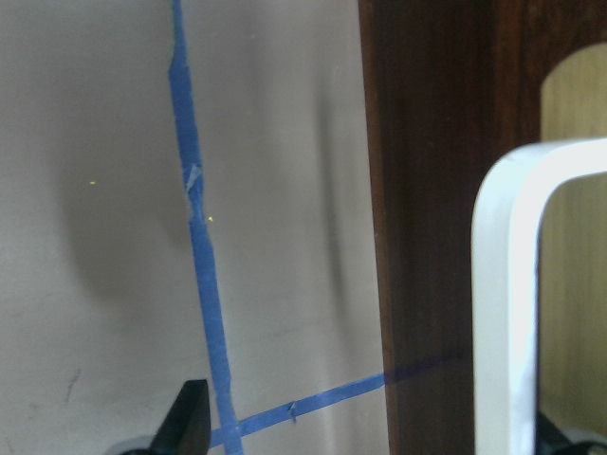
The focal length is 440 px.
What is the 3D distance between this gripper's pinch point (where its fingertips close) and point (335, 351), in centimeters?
10.7

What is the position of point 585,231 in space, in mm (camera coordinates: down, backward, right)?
(1, -138, 88)

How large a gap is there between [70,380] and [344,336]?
148 millimetres

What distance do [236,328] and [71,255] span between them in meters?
0.09

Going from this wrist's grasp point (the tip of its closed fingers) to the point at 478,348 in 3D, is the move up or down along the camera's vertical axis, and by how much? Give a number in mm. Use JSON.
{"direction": "up", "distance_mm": 19}

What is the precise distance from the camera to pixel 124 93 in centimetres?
20.0

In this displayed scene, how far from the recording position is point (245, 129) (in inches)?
8.83

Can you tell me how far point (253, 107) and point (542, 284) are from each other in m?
0.15

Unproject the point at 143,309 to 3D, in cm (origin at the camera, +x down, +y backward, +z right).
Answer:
(4.0, -21.8, -8.0)

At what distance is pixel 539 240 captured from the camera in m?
0.13

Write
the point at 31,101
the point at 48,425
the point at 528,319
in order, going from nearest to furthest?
the point at 528,319 < the point at 31,101 < the point at 48,425

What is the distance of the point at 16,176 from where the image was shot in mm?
189

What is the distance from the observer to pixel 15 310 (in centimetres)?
19.6

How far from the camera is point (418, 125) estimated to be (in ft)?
0.68

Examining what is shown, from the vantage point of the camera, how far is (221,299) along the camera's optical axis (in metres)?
0.23

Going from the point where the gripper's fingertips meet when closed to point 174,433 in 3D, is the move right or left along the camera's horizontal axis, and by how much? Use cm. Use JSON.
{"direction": "left", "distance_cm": 4.6}

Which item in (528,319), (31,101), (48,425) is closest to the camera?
(528,319)

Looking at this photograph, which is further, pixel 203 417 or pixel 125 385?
pixel 125 385

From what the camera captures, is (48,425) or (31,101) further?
(48,425)

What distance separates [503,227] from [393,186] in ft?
0.36

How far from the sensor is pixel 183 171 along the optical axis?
0.707 ft

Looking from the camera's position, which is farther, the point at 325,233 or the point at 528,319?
the point at 325,233

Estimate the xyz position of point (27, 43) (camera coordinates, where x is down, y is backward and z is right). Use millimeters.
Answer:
(-78, -183, -116)

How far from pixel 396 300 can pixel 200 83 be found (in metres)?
0.16

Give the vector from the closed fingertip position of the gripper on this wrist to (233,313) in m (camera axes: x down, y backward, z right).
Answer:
(-0.012, -0.077, -0.051)

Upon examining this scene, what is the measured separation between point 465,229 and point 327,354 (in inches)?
4.67

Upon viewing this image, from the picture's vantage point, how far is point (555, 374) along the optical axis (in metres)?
0.15
